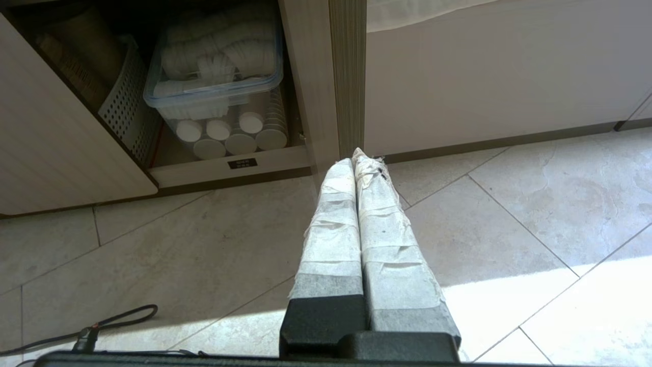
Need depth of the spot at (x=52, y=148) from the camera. 68.7 centimetres
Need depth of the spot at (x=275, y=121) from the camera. 78.2 centimetres
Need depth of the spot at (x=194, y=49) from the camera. 80.3 centimetres
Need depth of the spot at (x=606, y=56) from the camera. 69.0 centimetres
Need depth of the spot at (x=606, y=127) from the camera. 89.4 centimetres
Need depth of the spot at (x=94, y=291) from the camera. 77.2 centimetres
